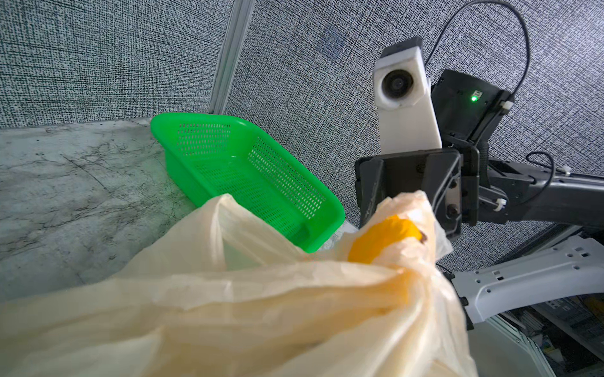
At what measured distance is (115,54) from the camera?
0.450m

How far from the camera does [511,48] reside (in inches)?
17.59

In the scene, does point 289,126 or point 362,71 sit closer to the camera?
point 362,71

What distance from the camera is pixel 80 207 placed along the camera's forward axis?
0.319m

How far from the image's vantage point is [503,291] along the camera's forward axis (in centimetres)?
30.7

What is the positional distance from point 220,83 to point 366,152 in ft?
1.695

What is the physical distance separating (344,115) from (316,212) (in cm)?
29.0

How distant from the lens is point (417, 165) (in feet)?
0.515

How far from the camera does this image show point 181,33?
1.763 feet

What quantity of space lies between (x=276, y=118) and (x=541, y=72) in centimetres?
65.5

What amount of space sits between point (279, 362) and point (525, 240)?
76.2cm

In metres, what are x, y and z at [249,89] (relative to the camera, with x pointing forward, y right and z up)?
(0.710, -0.169, 0.304)

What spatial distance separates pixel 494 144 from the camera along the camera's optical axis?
1.667ft

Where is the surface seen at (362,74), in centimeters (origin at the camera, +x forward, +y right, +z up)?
(57.2, 16.5, 28.7)

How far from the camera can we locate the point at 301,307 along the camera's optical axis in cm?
8.4

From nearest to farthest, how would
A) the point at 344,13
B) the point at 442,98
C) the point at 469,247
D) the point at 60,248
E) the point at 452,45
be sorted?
the point at 442,98
the point at 60,248
the point at 452,45
the point at 344,13
the point at 469,247

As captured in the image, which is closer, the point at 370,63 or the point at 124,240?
the point at 124,240

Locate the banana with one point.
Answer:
[385, 238]
